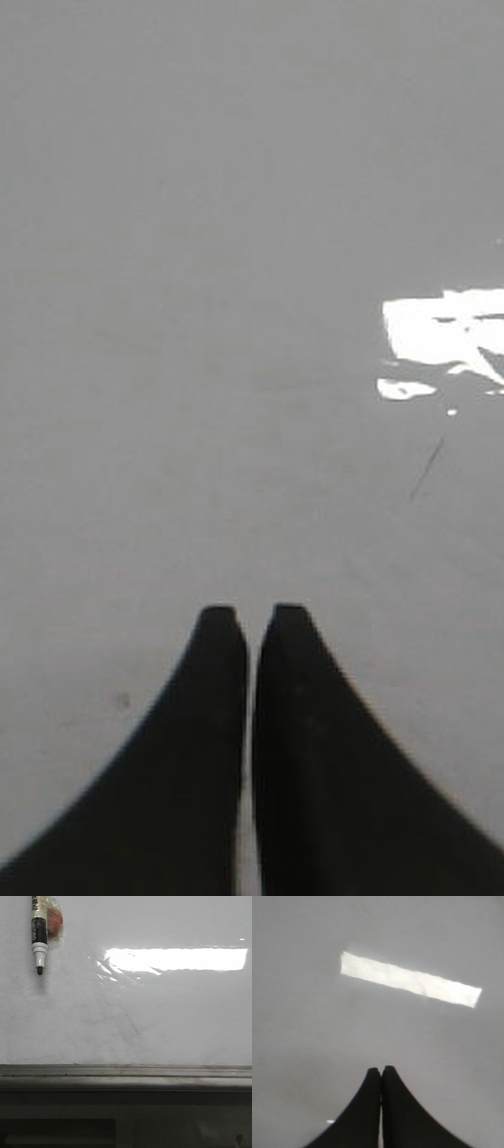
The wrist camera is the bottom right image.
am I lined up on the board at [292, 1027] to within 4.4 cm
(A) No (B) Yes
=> A
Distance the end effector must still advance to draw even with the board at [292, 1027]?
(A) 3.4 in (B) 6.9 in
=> A
